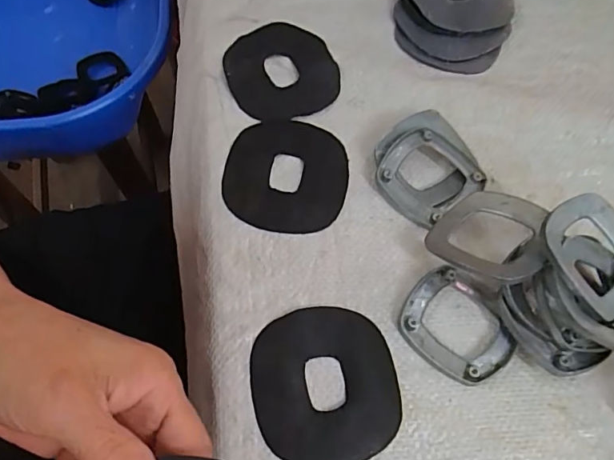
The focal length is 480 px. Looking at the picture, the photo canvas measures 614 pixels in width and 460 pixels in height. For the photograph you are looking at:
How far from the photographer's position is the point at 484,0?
0.39 meters

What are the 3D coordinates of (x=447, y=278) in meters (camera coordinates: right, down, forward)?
(0.081, 0.029, 0.287)

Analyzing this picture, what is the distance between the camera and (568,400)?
26.5cm

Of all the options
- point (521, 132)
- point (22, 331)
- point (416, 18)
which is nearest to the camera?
point (22, 331)

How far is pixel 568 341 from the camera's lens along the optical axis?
10.29 inches

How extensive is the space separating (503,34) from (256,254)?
26.2 centimetres

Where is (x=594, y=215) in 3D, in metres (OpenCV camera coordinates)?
(0.154, -0.007, 0.274)

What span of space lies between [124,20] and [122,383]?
65.7cm

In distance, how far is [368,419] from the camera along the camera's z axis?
249 millimetres

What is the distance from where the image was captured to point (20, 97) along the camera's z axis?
24.70 inches

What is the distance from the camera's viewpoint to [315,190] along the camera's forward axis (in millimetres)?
309

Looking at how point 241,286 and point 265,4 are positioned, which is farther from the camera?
point 265,4

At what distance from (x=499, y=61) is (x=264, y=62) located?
174 mm

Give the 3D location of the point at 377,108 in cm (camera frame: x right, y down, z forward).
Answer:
(4.8, -8.4, 34.8)

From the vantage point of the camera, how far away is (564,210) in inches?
10.65

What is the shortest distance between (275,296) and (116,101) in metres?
0.29

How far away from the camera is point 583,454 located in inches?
9.98

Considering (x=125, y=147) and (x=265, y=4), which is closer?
(x=265, y=4)

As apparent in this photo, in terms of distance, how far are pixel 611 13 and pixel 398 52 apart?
18.2 centimetres

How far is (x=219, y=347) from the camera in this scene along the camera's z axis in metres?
0.26

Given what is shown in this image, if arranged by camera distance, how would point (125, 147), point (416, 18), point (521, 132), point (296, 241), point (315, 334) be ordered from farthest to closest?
point (125, 147)
point (416, 18)
point (521, 132)
point (296, 241)
point (315, 334)

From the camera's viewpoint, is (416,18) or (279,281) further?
(416,18)

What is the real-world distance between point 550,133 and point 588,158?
0.095ft
